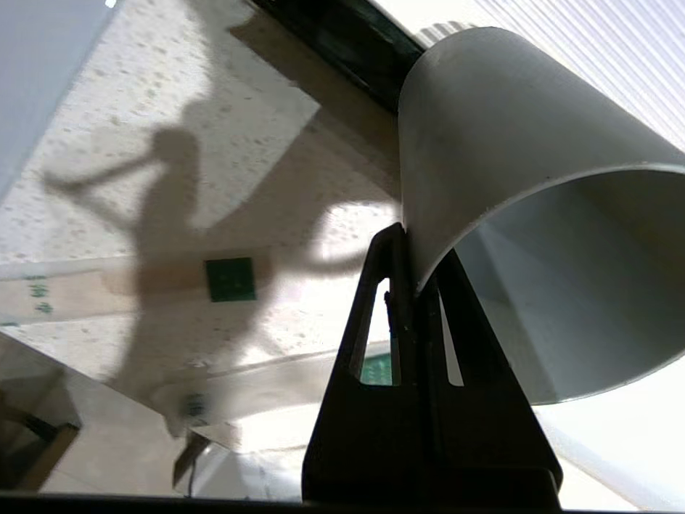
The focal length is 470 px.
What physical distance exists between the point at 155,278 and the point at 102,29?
139mm

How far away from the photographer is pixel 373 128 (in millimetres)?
272

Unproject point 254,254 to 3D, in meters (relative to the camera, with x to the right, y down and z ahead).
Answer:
(-0.055, -0.002, 0.295)

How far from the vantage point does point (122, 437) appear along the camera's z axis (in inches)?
56.52

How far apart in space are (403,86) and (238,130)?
106mm

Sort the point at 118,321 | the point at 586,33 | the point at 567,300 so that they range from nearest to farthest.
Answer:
the point at 567,300 < the point at 586,33 < the point at 118,321

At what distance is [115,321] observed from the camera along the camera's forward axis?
302mm

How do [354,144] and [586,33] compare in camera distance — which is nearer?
[586,33]

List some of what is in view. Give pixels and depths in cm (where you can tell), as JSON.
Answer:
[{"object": "slim packet", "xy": [230, 279], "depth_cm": 29.7}, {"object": "cup", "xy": [522, 176]}]

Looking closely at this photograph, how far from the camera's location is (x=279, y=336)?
313 mm

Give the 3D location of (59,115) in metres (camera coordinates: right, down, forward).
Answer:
(-0.154, -0.078, 0.264)

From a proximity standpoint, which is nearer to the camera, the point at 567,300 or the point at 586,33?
the point at 567,300

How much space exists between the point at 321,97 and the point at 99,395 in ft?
4.54

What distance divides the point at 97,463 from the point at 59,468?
106 mm

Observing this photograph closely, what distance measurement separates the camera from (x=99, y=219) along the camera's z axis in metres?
0.28

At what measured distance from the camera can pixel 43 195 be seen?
0.28m

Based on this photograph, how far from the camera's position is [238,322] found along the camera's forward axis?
0.31m

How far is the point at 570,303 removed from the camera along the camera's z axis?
0.495ft
